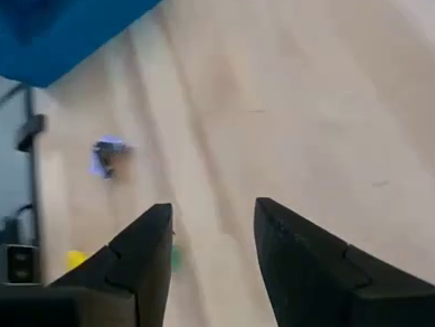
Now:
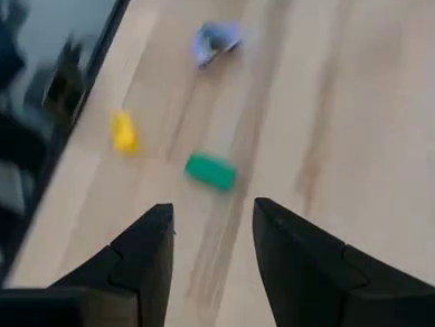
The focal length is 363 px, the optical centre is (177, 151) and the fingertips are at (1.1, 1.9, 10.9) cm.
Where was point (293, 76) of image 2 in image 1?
[175, 146]
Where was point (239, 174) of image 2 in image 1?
[180, 247]
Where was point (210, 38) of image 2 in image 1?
[101, 154]
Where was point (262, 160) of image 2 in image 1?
[188, 221]
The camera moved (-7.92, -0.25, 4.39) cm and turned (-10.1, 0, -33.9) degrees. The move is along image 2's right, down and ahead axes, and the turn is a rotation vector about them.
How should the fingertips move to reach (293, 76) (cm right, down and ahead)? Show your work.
Match in image 1: (175, 146)
Lens distortion: small
Corrected for the turn = (175, 146) rotated by (10.1, 0, 33.9) degrees = (197, 85)
Shift in x = 197 - 293 = -96 px
Pixels from centre = 197 - 177 = 20 px
Depth = (focal length · move right - pixels from centre · move ahead) / shift = (363 · (-7.92) - 20 · 4.39) / (-96) = (-2874.96 - 87.8) / (-96) = -2962.76 / (-96) = 30.9 cm
Right of the camera = (x - centre x) · depth / focal length = (293 - 177) · 30.9 / 363 = 9.9 cm
Down from the camera = (y - centre y) · depth / focal length = (76 - 151) · 30.9 / 363 = -6.4 cm
From the fingertips = (right, down, depth) - fingertips = (9.9, -6.4, 30.9) - (1.1, 1.9, 10.9) = (8.8, -8.3, 20.0) cm
Between the fingers? no
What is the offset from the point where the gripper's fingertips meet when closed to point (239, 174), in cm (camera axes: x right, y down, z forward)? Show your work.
Match in image 1: (180, 247)
Lens distortion: small
Corrected for the turn = (180, 247) rotated by (10.1, 0, 33.9) degrees = (145, 170)
Shift in x = 145 - 239 = -94 px
Pixels from centre = 145 - 177 = -32 px
Depth = (focal length · move right - pixels from centre · move ahead) / shift = (363 · (-7.92) - (-32) · 4.39) / (-94) = (-2874.96 - (-140.48)) / (-94) = -2734.48 / (-94) = 29.1 cm
Right of the camera = (x - centre x) · depth / focal length = (239 - 177) · 29.1 / 363 = 5.0 cm
Down from the camera = (y - centre y) · depth / focal length = (174 - 151) · 29.1 / 363 = 1.8 cm
From the fingertips = (right, down, depth) - fingertips = (5.0, 1.8, 29.1) - (1.1, 1.9, 10.9) = (3.9, -0.1, 18.2) cm
Between the fingers? no
